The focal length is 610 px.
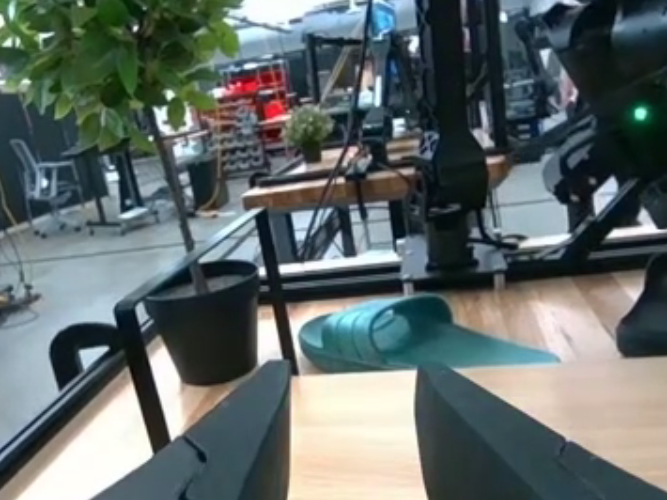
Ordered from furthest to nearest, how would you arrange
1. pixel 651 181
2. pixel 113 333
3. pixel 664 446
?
pixel 113 333
pixel 651 181
pixel 664 446

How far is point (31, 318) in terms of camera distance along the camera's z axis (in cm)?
397.9

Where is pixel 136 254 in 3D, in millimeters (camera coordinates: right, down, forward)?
(-1658, 42, 5046)

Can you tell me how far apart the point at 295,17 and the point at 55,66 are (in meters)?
4.13

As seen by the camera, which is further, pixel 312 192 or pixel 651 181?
pixel 312 192

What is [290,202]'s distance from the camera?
1878mm

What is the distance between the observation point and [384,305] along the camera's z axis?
0.56 meters

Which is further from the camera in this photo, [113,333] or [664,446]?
[113,333]

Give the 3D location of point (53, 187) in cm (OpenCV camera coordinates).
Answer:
(-240.6, -53.8, 515.5)

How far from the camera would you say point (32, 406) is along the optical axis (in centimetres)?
267.8

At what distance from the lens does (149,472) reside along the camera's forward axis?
6.3 cm

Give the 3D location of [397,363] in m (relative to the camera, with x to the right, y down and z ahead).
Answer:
(0.053, 0.096, 0.512)

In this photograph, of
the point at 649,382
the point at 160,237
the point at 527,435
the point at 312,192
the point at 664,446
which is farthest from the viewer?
the point at 160,237

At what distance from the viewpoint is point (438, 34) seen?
69.1 cm

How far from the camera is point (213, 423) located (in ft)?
0.25

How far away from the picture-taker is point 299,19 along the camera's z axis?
434.6 centimetres

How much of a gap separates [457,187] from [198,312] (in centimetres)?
35.8

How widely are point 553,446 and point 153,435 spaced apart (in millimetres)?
237

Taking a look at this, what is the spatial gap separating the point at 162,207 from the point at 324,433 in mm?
5586

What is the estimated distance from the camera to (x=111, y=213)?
564.0cm

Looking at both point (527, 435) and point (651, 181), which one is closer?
point (527, 435)

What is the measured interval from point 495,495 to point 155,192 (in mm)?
5980

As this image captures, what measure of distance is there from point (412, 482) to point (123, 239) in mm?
5289
